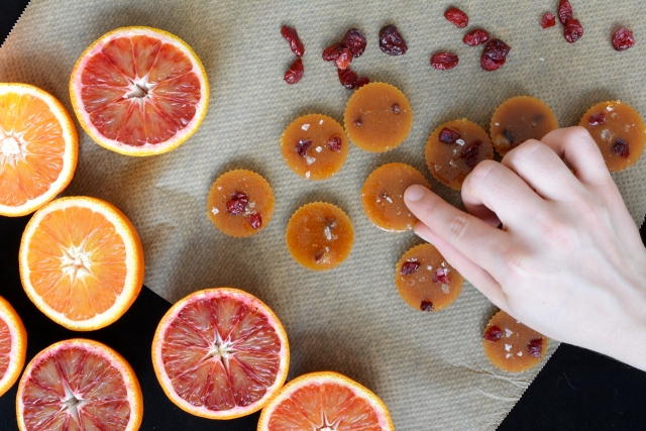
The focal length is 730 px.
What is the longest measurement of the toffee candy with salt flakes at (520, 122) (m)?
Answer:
0.034 meters
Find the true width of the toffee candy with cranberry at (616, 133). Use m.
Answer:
0.037 meters
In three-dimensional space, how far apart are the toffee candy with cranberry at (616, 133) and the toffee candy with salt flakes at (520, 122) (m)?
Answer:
0.052 meters
